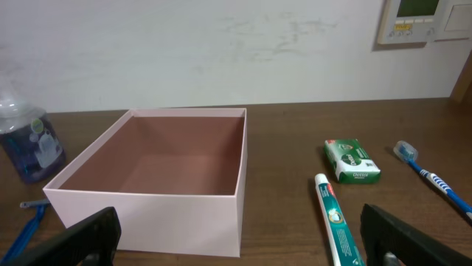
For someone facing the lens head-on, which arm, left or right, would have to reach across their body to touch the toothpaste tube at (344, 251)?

right

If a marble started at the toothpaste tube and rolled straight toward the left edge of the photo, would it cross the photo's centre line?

yes

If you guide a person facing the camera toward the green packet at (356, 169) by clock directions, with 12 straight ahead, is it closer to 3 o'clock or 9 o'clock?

9 o'clock

